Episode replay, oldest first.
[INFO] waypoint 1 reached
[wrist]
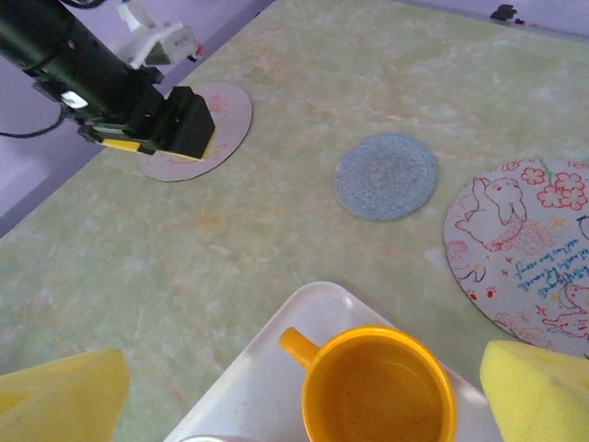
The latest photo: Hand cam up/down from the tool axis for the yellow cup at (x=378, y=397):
down
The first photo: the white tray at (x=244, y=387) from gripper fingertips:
244 mm
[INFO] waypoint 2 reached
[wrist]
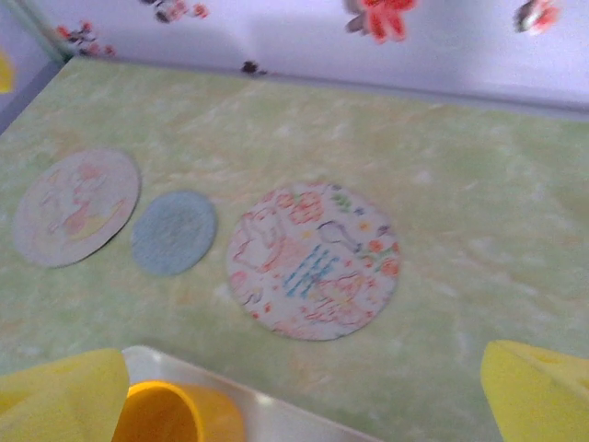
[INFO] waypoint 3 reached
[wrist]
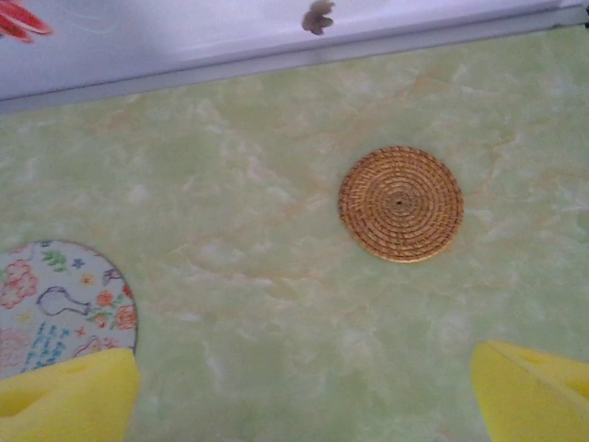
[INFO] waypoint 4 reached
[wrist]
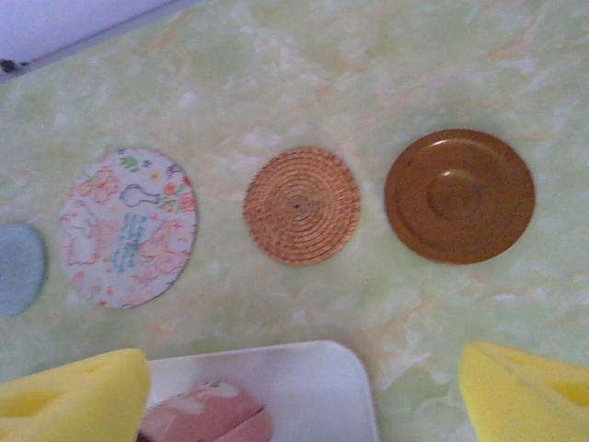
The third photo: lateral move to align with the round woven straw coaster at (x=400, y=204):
right by 89 mm
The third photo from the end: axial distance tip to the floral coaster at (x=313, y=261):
250 mm
